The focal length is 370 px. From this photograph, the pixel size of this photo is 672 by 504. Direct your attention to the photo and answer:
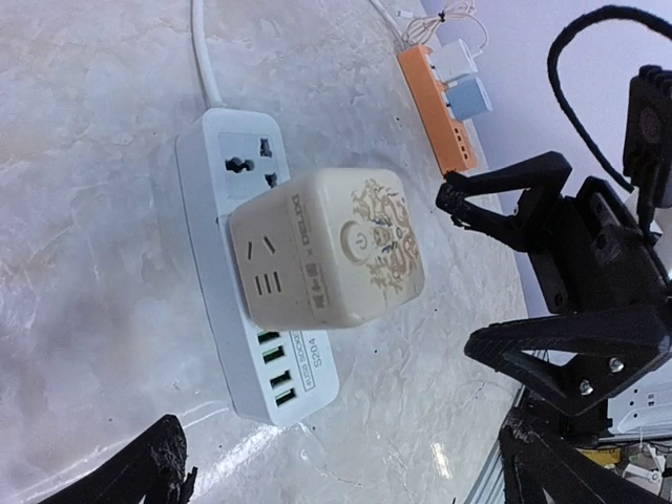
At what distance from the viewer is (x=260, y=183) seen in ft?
0.59

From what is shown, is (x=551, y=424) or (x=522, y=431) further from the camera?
(x=551, y=424)

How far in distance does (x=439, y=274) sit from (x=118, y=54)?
0.33 metres

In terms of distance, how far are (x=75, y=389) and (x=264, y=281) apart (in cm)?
9.7

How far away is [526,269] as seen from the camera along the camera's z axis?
614 mm

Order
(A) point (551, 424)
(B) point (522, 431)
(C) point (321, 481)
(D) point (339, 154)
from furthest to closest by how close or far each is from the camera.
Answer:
(A) point (551, 424), (D) point (339, 154), (C) point (321, 481), (B) point (522, 431)

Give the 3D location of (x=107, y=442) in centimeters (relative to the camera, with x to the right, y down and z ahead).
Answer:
(-10.1, 8.3, 12.6)

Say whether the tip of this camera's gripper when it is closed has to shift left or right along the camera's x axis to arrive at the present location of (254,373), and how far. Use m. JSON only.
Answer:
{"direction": "left", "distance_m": 0.039}

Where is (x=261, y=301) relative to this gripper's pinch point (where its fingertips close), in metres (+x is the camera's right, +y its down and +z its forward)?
(-0.031, -0.031, 0.052)

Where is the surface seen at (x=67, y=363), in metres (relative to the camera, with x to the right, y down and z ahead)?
(-0.113, 0.047, 0.122)

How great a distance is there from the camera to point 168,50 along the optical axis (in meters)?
0.18

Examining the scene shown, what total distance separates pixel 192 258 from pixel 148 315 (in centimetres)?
3.7

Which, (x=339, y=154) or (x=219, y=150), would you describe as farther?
(x=339, y=154)

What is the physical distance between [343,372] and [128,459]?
18.4 centimetres

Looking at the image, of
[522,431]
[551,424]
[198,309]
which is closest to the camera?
[522,431]

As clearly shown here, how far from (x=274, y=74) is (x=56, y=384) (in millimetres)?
232

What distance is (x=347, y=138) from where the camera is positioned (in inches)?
11.36

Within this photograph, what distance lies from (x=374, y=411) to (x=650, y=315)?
0.20 meters

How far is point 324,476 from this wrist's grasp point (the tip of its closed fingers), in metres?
0.15

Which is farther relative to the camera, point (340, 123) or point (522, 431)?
point (340, 123)

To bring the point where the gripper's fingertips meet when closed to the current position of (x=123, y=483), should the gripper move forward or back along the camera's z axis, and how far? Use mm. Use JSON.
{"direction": "back", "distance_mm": 34}

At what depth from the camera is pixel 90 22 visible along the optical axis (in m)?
0.14

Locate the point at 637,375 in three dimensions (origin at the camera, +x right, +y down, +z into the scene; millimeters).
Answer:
(117, 48, 106)

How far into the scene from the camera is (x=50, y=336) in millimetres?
119

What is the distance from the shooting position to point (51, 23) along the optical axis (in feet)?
0.42

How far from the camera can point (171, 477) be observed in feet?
0.27

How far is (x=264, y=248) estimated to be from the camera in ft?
0.46
